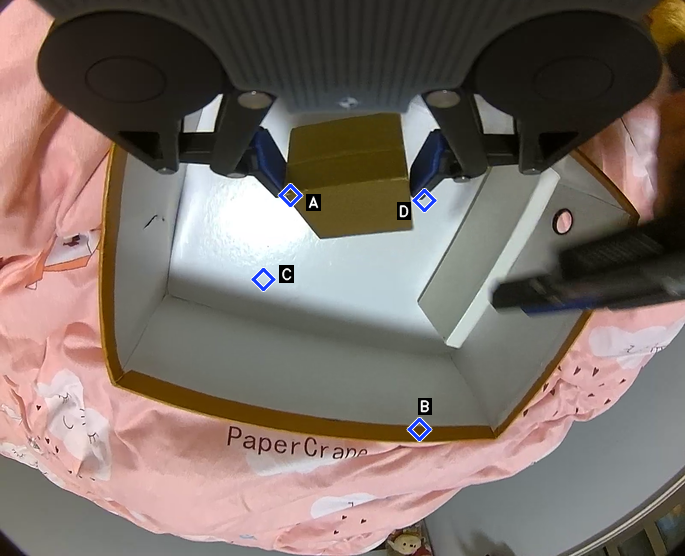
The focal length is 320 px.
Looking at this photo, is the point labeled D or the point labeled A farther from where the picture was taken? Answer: The point labeled D
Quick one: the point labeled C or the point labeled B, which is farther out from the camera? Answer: The point labeled C
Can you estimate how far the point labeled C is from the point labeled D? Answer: 145 mm
